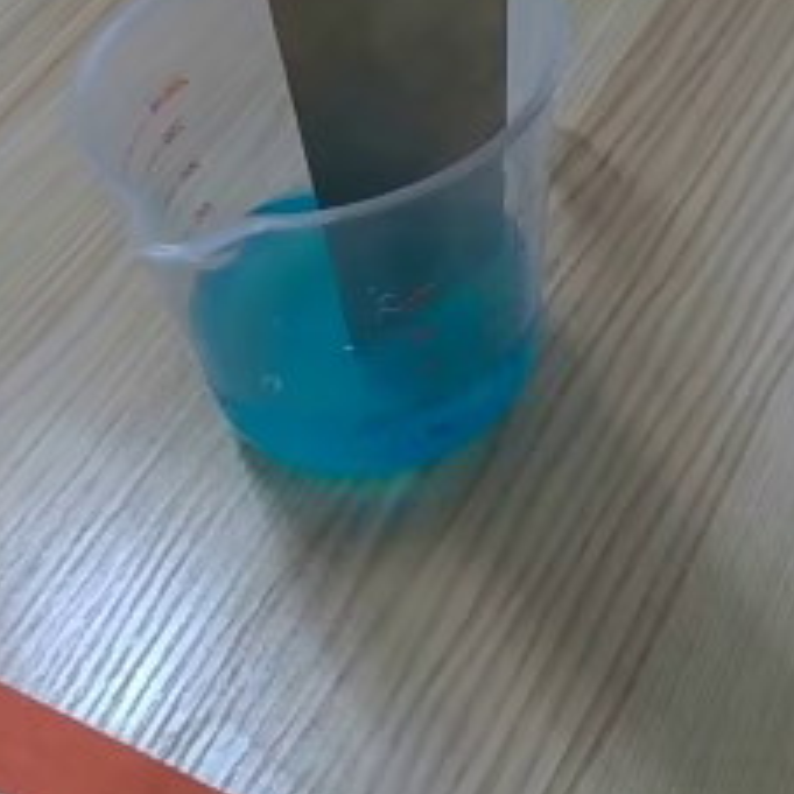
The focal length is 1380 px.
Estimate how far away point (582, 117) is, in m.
0.364
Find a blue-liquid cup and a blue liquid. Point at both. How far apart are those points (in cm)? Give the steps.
Blue-liquid cup: pixel (369, 330), depth ≈ 25.7 cm
Blue liquid: pixel (323, 400), depth ≈ 27.3 cm
Gap across the image ≈ 1.5 cm
Depth gap = 27.3 - 25.7 = 1.6 cm
Total distance = sqrt(gap across the image^2 + depth gap^2) = sqrt(1.5^2 + 1.6^2) = 2.2 cm
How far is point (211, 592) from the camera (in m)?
0.289
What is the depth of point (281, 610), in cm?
28.3
